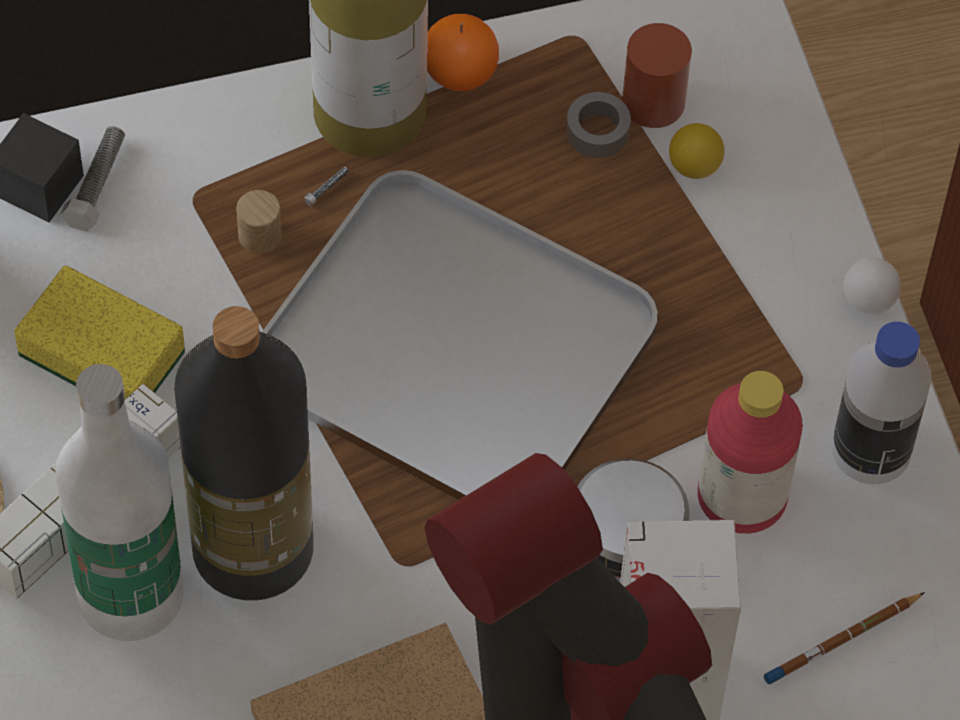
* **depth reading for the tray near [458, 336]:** 2.6m
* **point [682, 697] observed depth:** 2.1m
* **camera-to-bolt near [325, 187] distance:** 2.7m
